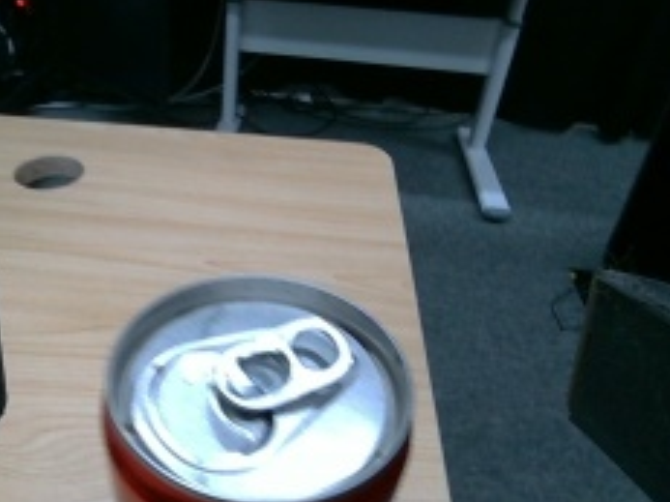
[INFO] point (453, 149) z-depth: 203.2 cm.
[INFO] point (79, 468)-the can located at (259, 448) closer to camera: The can located at (259, 448).
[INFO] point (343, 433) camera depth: 10.7 cm.
